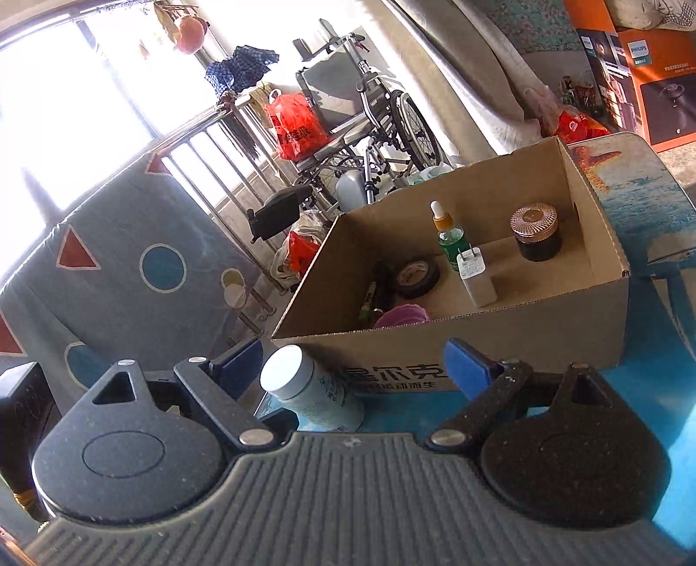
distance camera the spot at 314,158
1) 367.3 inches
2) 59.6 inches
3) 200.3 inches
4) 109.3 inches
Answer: 2)
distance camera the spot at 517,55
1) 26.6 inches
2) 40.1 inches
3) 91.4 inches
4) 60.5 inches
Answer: 2)
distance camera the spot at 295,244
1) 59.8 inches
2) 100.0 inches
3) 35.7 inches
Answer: 1)
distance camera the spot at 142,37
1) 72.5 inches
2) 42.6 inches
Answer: 2)
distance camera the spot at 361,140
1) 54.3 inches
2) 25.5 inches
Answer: 1)
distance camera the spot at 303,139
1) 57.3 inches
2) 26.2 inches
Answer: 1)
